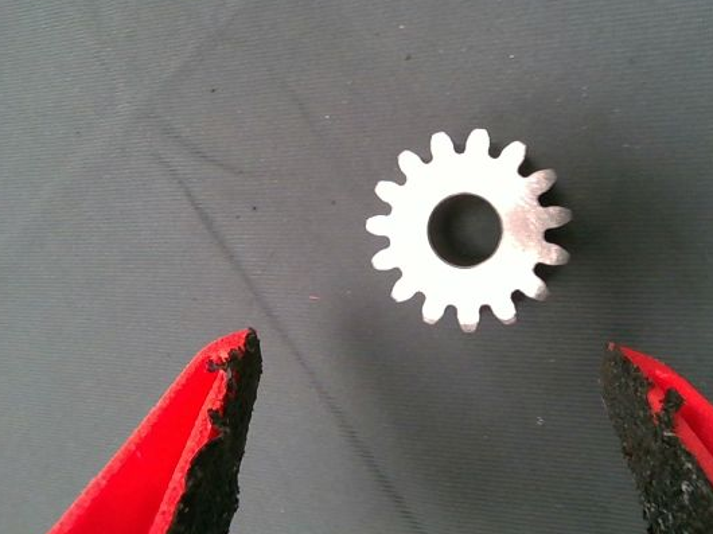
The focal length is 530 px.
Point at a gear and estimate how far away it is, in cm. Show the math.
Position in the image: (452, 174)
Edge pixels: (423, 295), (525, 149)
Apparent size = √((525 - 423)² + (295 - 149)²) = 178 px
Real size ≈ 3.5 cm
Depth = focal length · real size / apparent size = 530 · 3.5 / 178 = 10.4 cm
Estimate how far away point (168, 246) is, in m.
0.154
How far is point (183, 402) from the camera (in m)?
0.075
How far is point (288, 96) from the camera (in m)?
0.142
